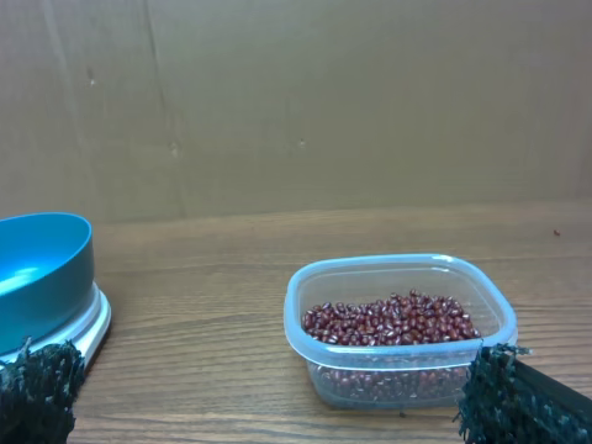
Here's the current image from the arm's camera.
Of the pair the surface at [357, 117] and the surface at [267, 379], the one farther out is the surface at [357, 117].
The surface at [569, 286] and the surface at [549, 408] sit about 42.6 cm from each other.
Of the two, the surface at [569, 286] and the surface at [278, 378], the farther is the surface at [569, 286].
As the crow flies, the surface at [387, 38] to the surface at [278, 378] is 44.2 cm.
